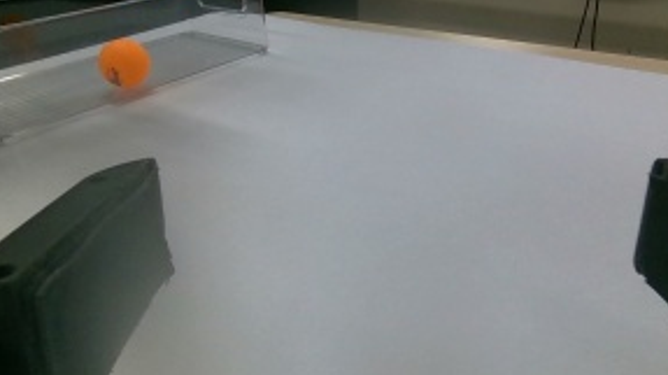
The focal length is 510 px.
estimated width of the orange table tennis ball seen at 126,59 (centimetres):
3.9
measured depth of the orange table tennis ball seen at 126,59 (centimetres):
40.0
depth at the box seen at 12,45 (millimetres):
339
